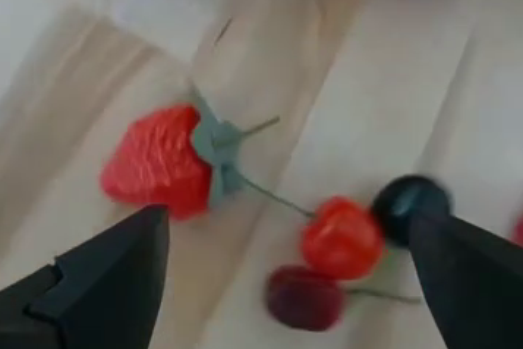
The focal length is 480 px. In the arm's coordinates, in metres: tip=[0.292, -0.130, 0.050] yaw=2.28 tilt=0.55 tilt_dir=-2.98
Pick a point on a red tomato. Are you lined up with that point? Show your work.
Red tomato: pixel (343, 241)
Where the gripper would land: (237, 216)
Gap right in the image ≈ 0.027 m
Gap up in the image ≈ -0.006 m
Image right, in the arm's axes = (cos(yaw), sin(yaw)) = (cos(2.28), sin(2.28)) = (-0.651, 0.759)
Image up, in the arm's axes = (-sin(yaw), cos(yaw)) = (-0.759, -0.651)
Move = gap right × image right + gap up × image up = 0.027 × (-0.651, 0.759) + (-0.006) × (-0.759, -0.651) = (-0.013, 0.024) m
Target = tip + move = (0.292, -0.130) + (-0.013, 0.024) = (0.279, -0.106) m
Length of the move = √((-0.013)² + 0.024²) = 0.027 m
Lined up (within 0.02 m)? 0.027 ≥ 0.02, so no
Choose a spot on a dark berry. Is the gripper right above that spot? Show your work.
Dark berry: pixel (412, 197)
Where the gripper would land: (237, 216)
Gap right in the image ≈ 0.051 m
Gap up in the image ≈ 0.007 m
Image right, in the arm's axes = (cos(yaw), sin(yaw)) = (cos(2.28), sin(2.28)) = (-0.651, 0.759)
Image up, in the arm's axes = (-sin(yaw), cos(yaw)) = (-0.759, -0.651)
Move = gap right × image right + gap up × image up = 0.051 × (-0.651, 0.759) + 0.007 × (-0.759, -0.651) = (-0.039, 0.034) m
Target = tip + move = (0.292, -0.130) + (-0.039, 0.034) = (0.253, -0.096) m
Length of the move = √((-0.039)² + 0.034²) = 0.052 m
Lined up (within 0.02 m)? 0.052 ≥ 0.02, so no
